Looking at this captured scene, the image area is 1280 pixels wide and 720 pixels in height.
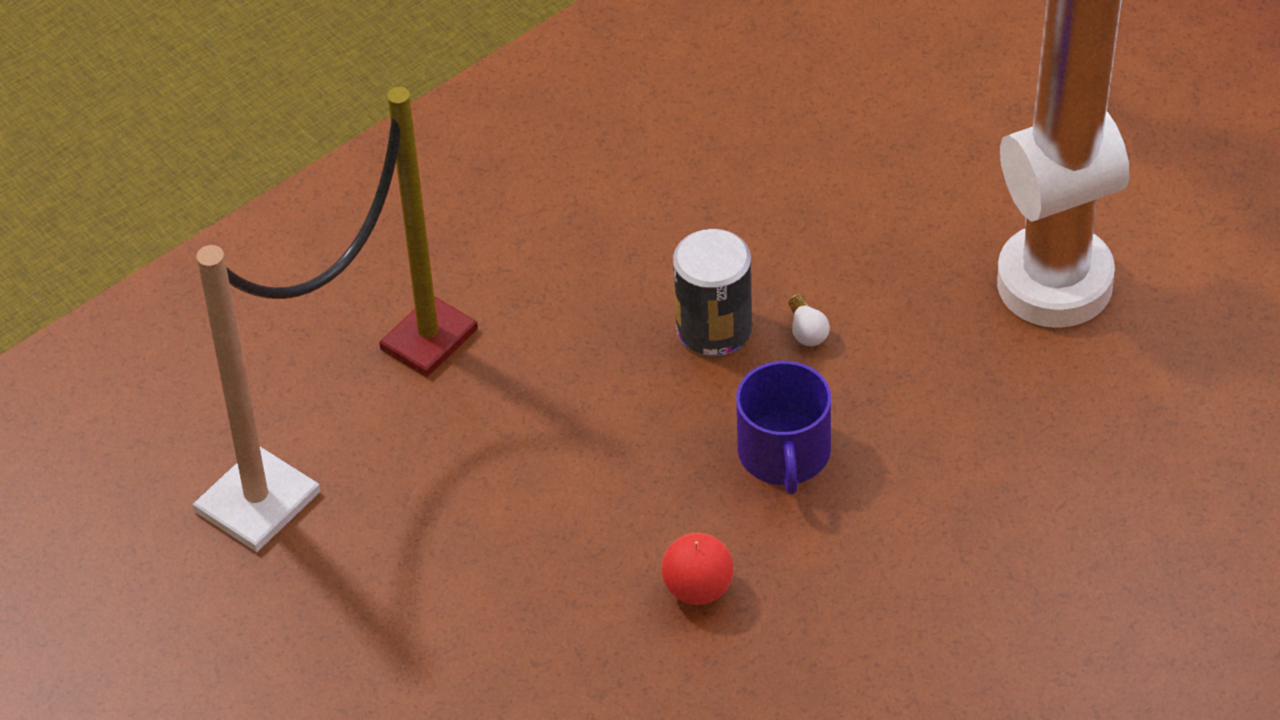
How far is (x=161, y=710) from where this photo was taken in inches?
130.01

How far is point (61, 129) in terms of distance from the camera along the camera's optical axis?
15.672 feet

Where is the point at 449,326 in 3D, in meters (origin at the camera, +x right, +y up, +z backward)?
(-0.186, 0.033, -3.562)

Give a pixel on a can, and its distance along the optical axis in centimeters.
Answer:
(713, 292), 346.7 centimeters

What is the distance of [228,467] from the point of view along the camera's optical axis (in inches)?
136.96

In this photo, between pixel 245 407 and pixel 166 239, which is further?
pixel 166 239

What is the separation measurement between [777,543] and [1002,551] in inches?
8.20

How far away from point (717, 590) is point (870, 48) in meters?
0.738

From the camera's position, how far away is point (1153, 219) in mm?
3637

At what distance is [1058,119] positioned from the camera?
3.355 m

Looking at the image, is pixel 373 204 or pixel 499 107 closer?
pixel 373 204

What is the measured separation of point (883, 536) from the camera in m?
3.398

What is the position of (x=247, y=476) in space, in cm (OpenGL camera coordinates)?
(-36.5, -10.8, -340.1)

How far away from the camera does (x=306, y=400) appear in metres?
3.528

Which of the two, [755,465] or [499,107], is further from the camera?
[499,107]

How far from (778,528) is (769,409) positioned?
0.135 meters

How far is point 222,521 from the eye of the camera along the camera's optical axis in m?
3.420

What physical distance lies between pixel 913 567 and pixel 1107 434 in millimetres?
244
